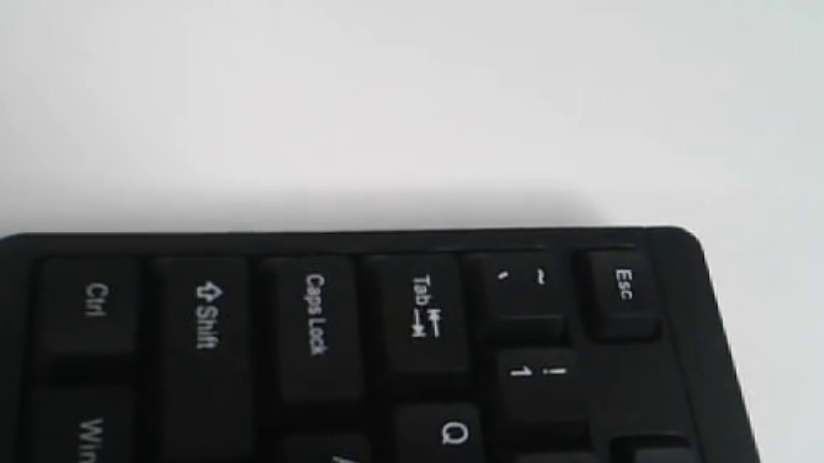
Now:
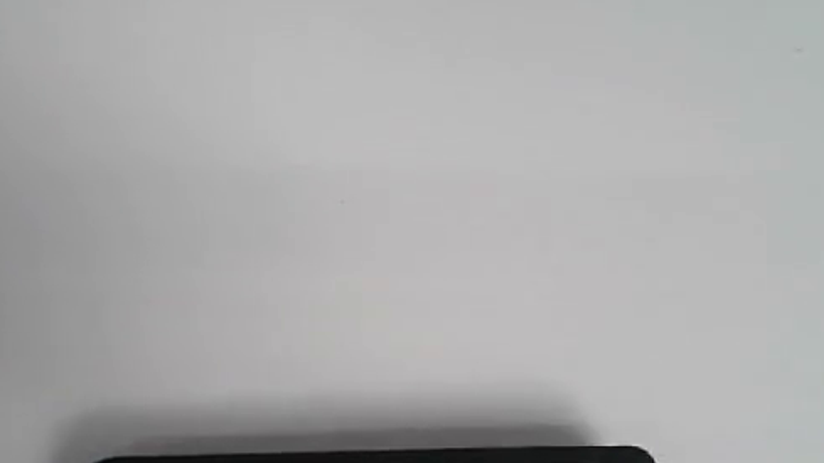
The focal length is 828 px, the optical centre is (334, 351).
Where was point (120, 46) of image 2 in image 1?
out of view
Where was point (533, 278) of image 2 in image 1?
[538, 71]
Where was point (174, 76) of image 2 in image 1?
out of view
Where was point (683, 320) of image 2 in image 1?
[712, 120]
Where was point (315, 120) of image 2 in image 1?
out of view
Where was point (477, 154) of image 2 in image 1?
out of view
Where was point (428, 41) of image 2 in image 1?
out of view
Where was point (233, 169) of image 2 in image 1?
out of view
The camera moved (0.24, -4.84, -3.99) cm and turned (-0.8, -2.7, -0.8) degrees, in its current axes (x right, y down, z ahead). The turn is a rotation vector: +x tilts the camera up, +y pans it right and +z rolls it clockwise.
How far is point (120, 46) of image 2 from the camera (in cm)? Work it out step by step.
In image 1: out of view, so can't triangulate
Estimated depth: about 25.4 cm
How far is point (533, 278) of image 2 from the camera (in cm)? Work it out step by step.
In image 1: (538, 71)
Lens distortion: small
Without the rotation = (538, 71) rotated by (0.8, 2.7, 0.8) degrees = (585, 58)
Shift in y = 58 - 278 = -220 px
Pixels from centre = 58 - 351 = -293 px
Depth = (focal length * move down - pixels from centre * move ahead) / shift = (828 * (-4.84) - (-293) * (-3.99)) / (-220) = (-4007.52 - 1169.07) / (-220) = -5176.59 / (-220) = 23.5 cm
